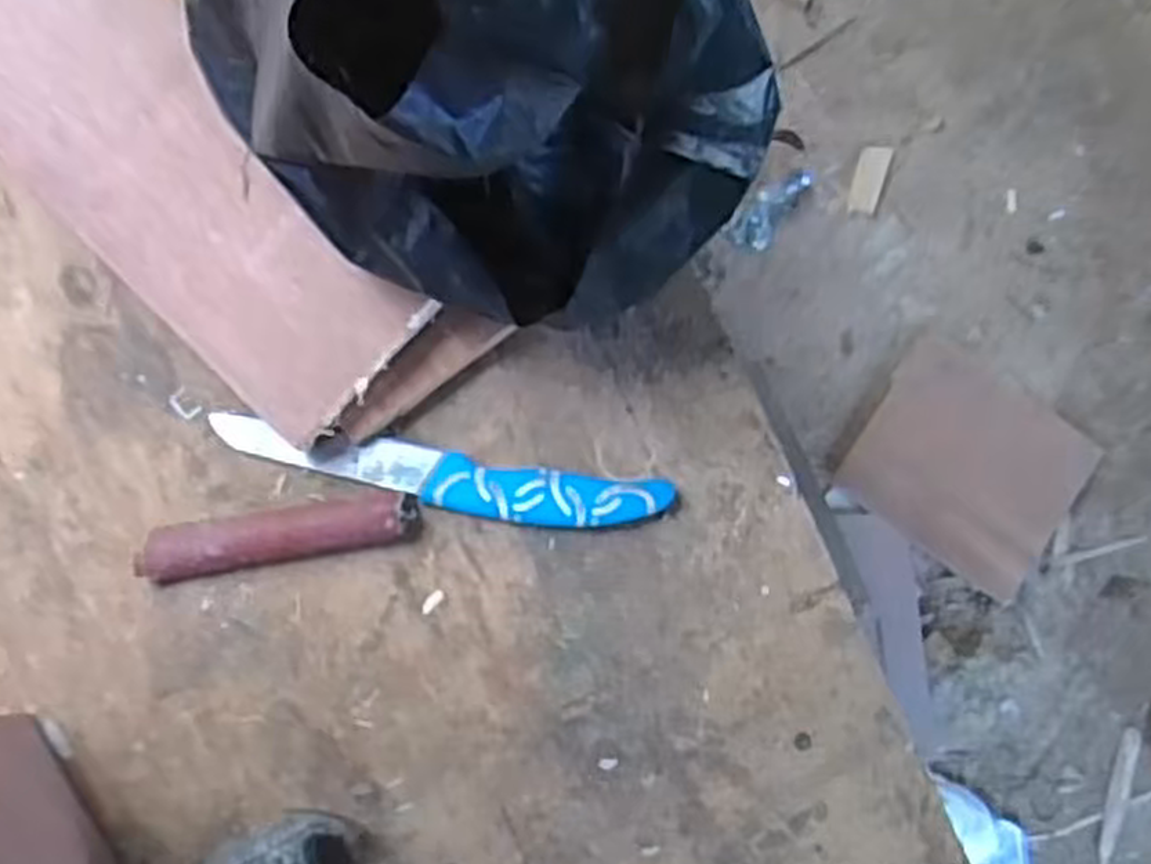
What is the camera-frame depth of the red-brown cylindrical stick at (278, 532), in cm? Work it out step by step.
Edges: (135, 560), (418, 510)
Real size across the line of sight ≈ 11.3 cm
Apparent size = √((418 − 135)² + (560 − 510)²) = 287 px
Focal length ≈ 1100 px
Distance from the camera = focal length × real size ÷ apparent size = 1100 × 11.3 ÷ 287 = 43.3 cm
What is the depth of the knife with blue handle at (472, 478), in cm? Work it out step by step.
Edges: (213, 431), (678, 504)
Real size across the line of sight ≈ 19.0 cm
Apparent size = √((678 − 213)² + (504 − 431)²) = 471 px
Distance from the camera = focal length × real size ÷ apparent size = 1100 × 19.0 ÷ 471 = 44.4 cm
